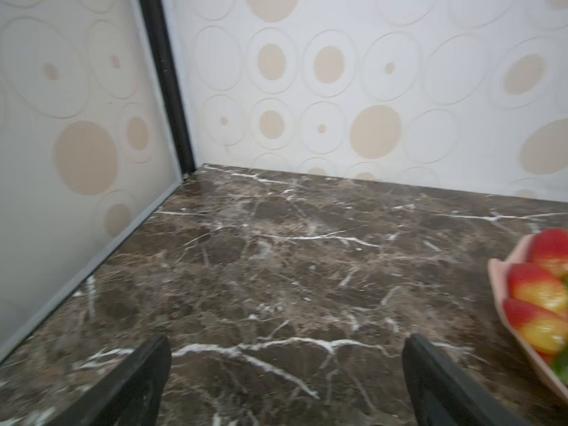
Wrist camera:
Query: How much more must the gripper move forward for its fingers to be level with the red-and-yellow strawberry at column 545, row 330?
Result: About 7.1 cm
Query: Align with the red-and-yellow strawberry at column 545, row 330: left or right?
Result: Right
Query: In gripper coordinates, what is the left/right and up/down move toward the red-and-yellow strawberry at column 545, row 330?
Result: Right 21.7 cm, down 8.3 cm
